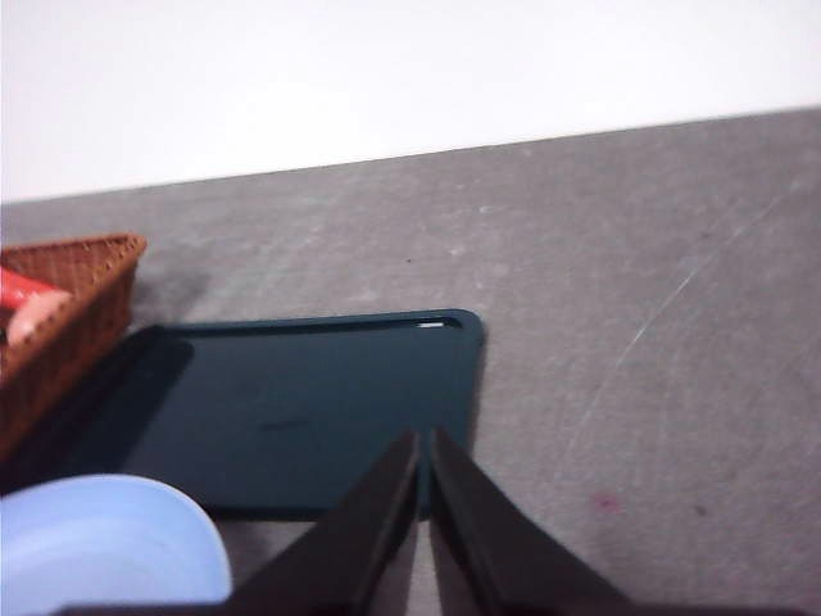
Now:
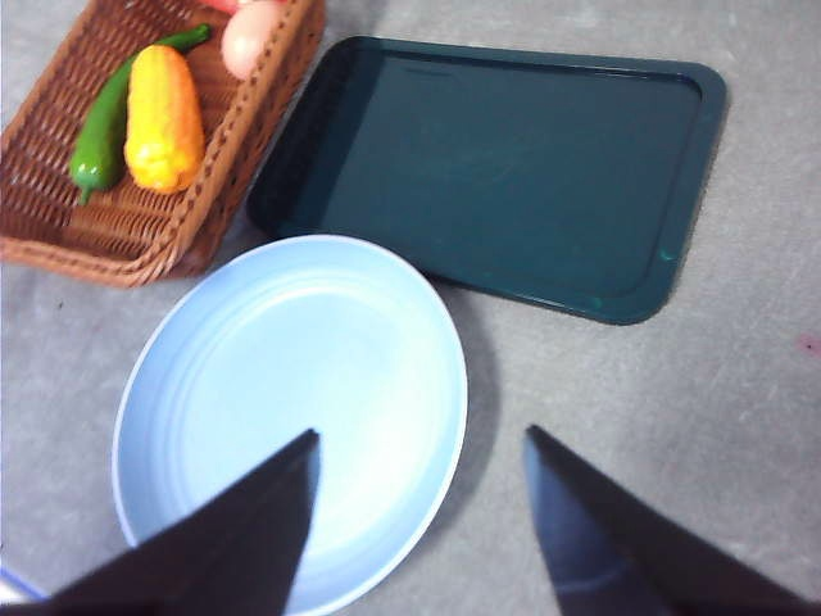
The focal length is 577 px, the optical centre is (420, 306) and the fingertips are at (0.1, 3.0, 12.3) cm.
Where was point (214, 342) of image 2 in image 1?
out of view
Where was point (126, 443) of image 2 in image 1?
out of view
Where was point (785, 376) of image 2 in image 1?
[592, 537]
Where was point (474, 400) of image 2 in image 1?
out of view
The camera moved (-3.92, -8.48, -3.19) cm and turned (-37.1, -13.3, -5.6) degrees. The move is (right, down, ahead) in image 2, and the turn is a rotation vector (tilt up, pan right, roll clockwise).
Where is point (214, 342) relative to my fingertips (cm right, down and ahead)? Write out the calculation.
In image 1: out of view, so can't triangulate
Depth by eye ~ 34.8 cm
Right of the camera = (x - centre x) * depth / focal length = (214 - 420) * 34.8 / 577 = -12.4 cm
Down from the camera = (y - centre y) * depth / focal length = (342 - 306) * 34.8 / 577 = 2.2 cm
Offset = (right, down, depth) - fingertips = (-12.4, 2.2, 34.8) - (0.1, 3.0, 12.3) = (-12.5, -0.8, 22.5) cm
Between the fingers? no
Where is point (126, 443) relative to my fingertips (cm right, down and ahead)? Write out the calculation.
In image 1: out of view, so can't triangulate
Depth by eye ~ 31.5 cm
Right of the camera ~ -15.9 cm
Down from the camera ~ 7.4 cm
Offset = (right, down, depth) - fingertips = (-15.9, 7.4, 31.5) - (0.1, 3.0, 12.3) = (-16.0, 4.4, 19.2) cm
Between the fingers? no
